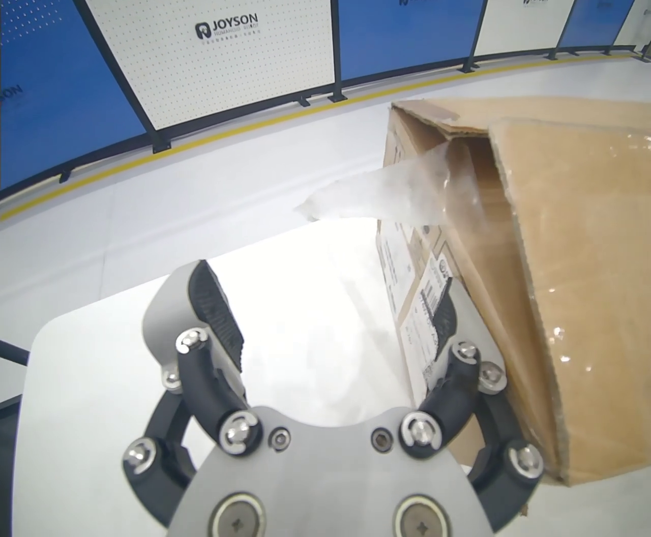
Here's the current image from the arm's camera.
Operator: Checking: how far is the point at (362, 107) from my camera right now? Answer in a sentence.
Robot: The photo places the point at (362, 107) at a depth of 197 cm.
Operator: The point at (89, 73) vs the point at (546, 47): is the first one nearer the camera?
Robot: yes
Operator: the depth at the point at (408, 81)? Answer in a sentence.
Robot: The camera is separated from the point at (408, 81) by 224 cm.
